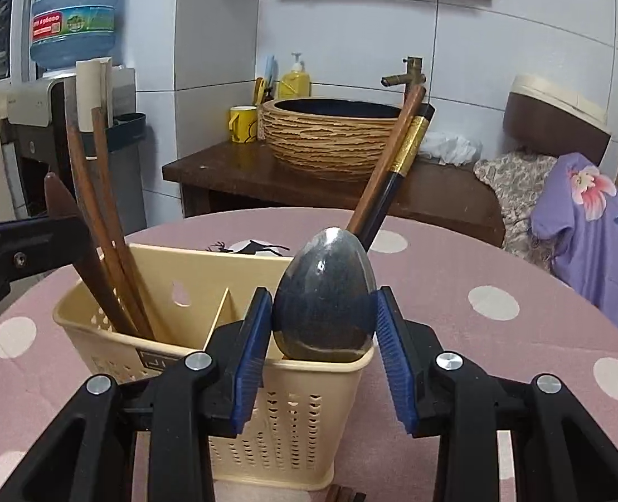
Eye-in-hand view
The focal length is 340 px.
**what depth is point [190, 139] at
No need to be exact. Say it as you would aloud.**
Eighty-seven centimetres.

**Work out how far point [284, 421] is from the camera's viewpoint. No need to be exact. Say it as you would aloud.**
Fourteen centimetres.

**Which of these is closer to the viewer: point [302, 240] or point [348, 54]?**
Point [302, 240].

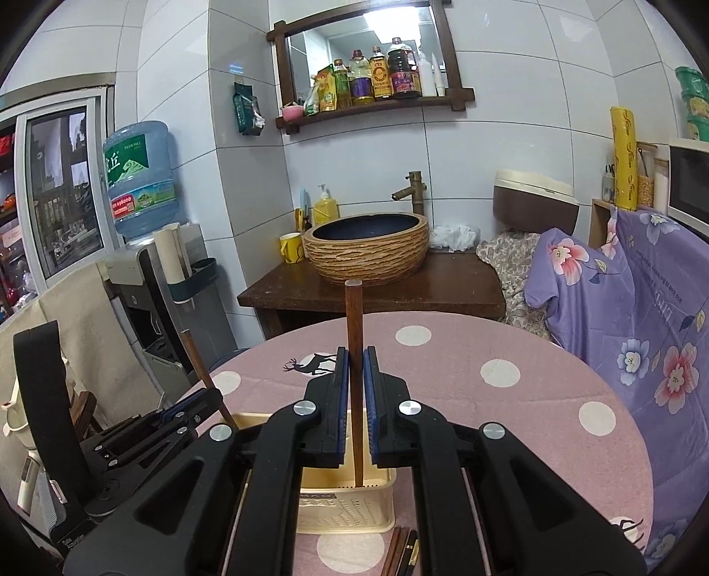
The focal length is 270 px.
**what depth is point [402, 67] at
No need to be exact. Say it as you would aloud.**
Sixty-eight centimetres.

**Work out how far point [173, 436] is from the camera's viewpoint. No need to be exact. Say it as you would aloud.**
Eleven centimetres.

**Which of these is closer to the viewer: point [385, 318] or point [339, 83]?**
Point [385, 318].

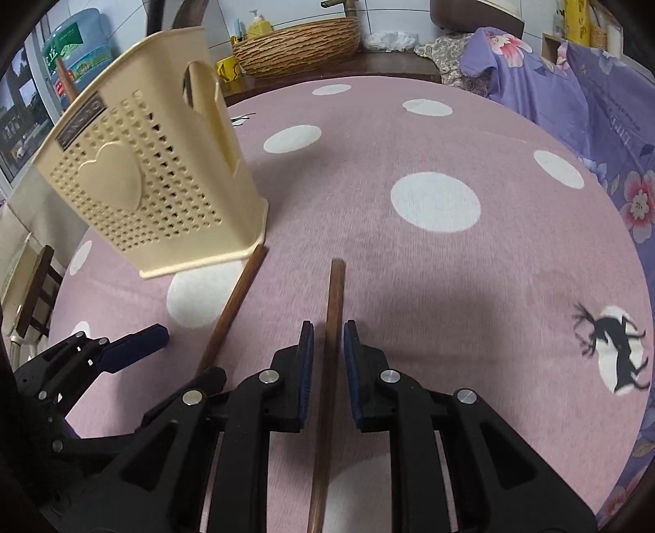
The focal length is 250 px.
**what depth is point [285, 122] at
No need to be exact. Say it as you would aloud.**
Thirty-one centimetres.

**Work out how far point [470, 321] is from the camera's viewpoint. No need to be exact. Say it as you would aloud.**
Twelve centimetres.

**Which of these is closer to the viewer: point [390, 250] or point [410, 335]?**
Point [410, 335].

